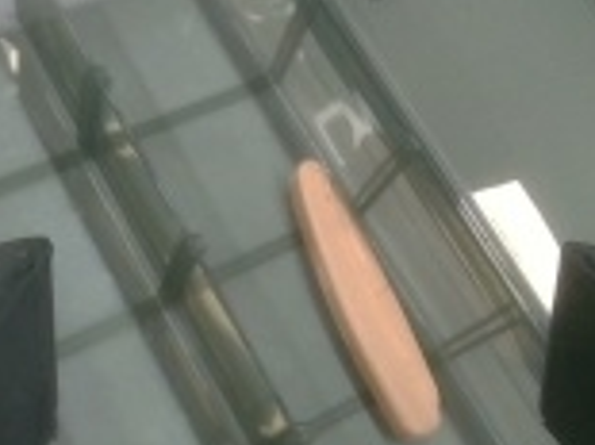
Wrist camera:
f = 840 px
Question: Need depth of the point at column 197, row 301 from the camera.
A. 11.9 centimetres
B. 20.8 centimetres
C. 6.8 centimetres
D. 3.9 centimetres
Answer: B.

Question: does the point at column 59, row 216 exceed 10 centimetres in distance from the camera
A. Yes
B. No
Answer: A.

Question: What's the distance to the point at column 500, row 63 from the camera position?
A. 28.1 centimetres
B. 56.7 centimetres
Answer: A.

